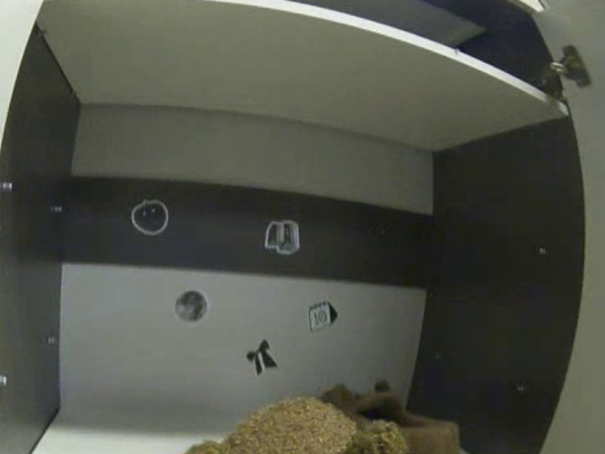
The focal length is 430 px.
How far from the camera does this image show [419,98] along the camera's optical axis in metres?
0.446

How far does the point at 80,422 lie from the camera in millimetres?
391

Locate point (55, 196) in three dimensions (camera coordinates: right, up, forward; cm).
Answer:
(-26.9, 5.2, 40.9)

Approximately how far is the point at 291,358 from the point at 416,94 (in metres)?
0.407

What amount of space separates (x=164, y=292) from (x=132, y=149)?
21.4cm

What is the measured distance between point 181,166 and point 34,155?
0.677ft

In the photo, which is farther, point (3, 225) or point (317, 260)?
point (317, 260)

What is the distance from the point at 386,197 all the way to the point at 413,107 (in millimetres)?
164

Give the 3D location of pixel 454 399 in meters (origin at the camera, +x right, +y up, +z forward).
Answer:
(0.218, -0.242, 0.494)

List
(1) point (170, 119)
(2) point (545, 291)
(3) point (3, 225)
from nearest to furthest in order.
(3) point (3, 225), (2) point (545, 291), (1) point (170, 119)

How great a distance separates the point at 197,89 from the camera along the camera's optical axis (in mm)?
465

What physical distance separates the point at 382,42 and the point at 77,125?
0.385 metres

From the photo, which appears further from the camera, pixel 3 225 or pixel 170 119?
pixel 170 119

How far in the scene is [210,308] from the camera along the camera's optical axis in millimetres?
506

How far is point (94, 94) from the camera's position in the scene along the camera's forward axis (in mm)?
455

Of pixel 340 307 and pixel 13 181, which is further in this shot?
pixel 340 307

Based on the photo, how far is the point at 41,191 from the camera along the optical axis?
355mm

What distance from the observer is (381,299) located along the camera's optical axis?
57.7cm

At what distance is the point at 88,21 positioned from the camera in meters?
0.285

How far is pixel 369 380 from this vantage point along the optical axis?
56.6 cm

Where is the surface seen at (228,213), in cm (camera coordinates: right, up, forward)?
(-9.1, 2.1, 52.3)

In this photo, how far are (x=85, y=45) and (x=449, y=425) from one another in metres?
0.523

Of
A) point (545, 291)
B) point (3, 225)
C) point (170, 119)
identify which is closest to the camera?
point (3, 225)
